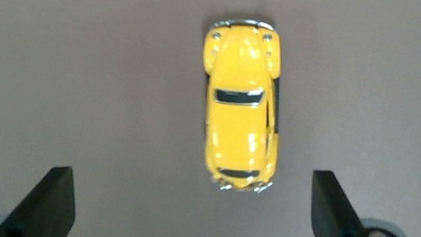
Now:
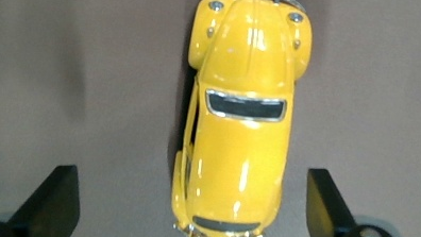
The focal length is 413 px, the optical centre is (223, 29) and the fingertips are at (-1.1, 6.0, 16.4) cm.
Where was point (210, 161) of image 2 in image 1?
[220, 133]
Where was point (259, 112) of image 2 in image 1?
[247, 100]
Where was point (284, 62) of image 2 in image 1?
[261, 67]
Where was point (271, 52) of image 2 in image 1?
[252, 61]
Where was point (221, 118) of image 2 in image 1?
[223, 105]
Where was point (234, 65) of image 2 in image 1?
[229, 71]
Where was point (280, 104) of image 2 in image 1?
[260, 94]
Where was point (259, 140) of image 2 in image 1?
[248, 118]
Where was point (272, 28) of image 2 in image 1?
[252, 46]
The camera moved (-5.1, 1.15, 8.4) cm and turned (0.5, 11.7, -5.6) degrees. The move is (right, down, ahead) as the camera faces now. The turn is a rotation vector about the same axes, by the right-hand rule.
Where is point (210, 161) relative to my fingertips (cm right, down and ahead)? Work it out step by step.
Same point in image 1: (220, 133)
Lens distortion: small
With the camera's turn undone = (220, 133) rotated by (-0.5, -11.7, 5.6) degrees = (124, 135)
Parallax in x = 124 - 210 = -86 px
Pixels from centre = 124 - 223 = -99 px
Depth = (focal length * move right - pixels from centre * move ahead) / parallax = (413 * (-5.1) - (-99) * 8.4) / (-86) = (-2106.3 - (-831.6)) / (-86) = -1274.7 / (-86) = 14.8 cm
Right of the camera = (x - centre x) * depth / focal length = (210 - 223) * 14.8 / 413 = -0.5 cm
Down from the camera = (y - centre y) * depth / focal length = (161 - 29) * 14.8 / 413 = 4.7 cm
From the fingertips = (right, down, depth) - fingertips = (-0.5, 4.7, 14.8) - (-1.1, 6.0, 16.4) = (0.6, -1.3, -1.6) cm
Between the fingers? maybe
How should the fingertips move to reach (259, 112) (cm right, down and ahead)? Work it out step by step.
Same point in image 1: (247, 100)
Lens distortion: small
With the camera's turn undone = (247, 100) rotated by (-0.5, -11.7, 5.6) degrees = (155, 102)
Parallax in x = 155 - 259 = -104 px
Pixels from centre = 155 - 223 = -68 px
Depth = (focal length * move right - pixels from centre * move ahead) / parallax = (413 * (-5.1) - (-68) * 8.4) / (-104) = (-2106.3 - (-571.2)) / (-104) = -1535.1 / (-104) = 14.8 cm
Right of the camera = (x - centre x) * depth / focal length = (259 - 223) * 14.8 / 413 = 1.3 cm
Down from the camera = (y - centre y) * depth / focal length = (112 - 29) * 14.8 / 413 = 3.0 cm
From the fingertips = (right, down, depth) - fingertips = (1.3, 3.0, 14.8) - (-1.1, 6.0, 16.4) = (2.4, -3.0, -1.6) cm
Between the fingers? no
